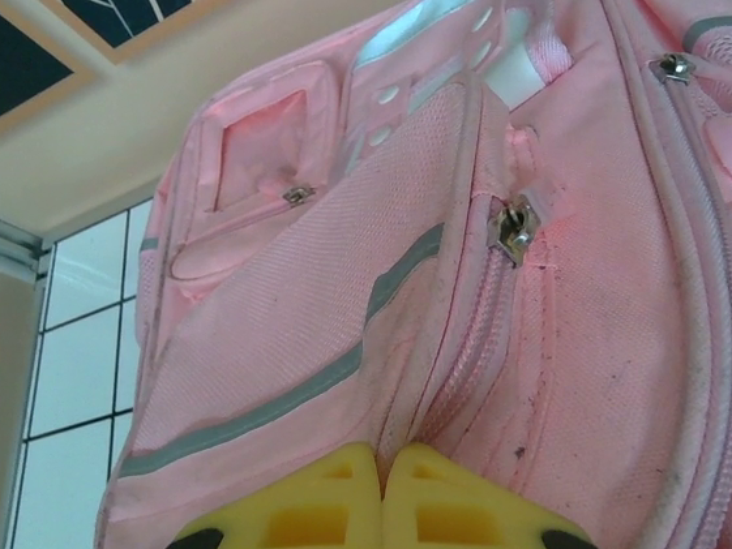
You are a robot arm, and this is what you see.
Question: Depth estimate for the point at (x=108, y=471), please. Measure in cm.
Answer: Approximately 38.9 centimetres.

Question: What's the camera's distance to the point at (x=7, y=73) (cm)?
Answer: Approximately 39.9 centimetres.

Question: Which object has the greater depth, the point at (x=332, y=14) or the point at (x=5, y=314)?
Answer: The point at (x=5, y=314).

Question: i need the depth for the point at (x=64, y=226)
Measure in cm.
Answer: Approximately 54.3 centimetres.

